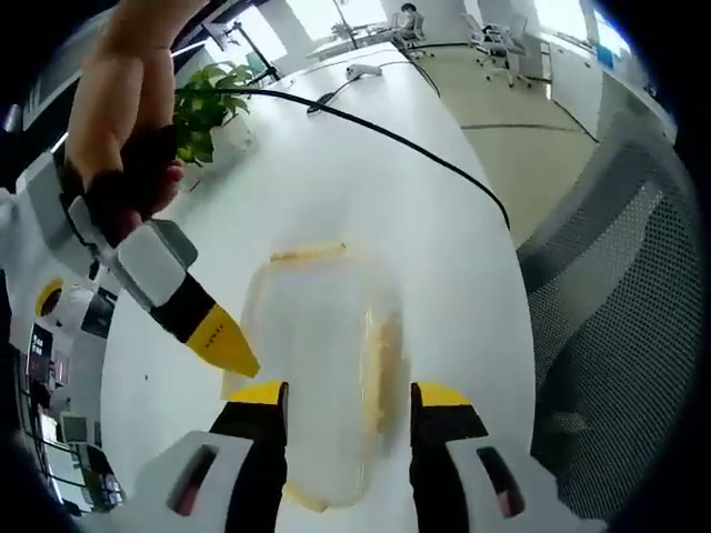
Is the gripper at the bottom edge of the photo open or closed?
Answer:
It is open.
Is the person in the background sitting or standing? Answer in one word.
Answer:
Sitting
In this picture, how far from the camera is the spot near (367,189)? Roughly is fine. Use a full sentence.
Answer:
The estimated depth of the spot near (367,189) from the camera is 11 in.
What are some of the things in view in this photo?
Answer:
In view are a white table, a leafy green plant, a black cable, office chairs, a hand and gripper jaws with yellow tips.
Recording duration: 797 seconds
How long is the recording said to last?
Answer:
The recording is said to last 797 seconds.
